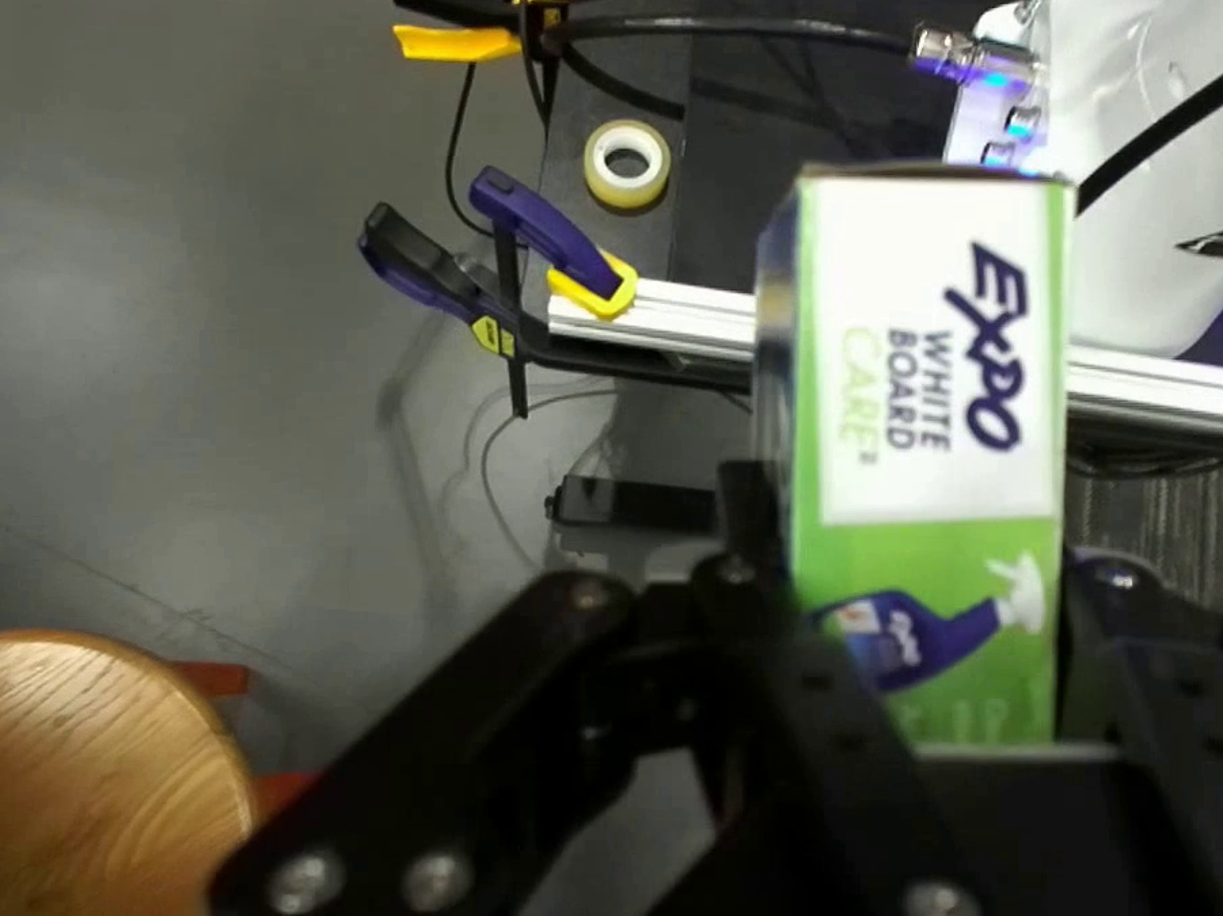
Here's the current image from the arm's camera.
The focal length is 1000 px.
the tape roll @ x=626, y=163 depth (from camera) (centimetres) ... 53.9
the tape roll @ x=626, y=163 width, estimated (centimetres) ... 4.7
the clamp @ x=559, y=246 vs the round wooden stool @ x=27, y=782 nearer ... clamp
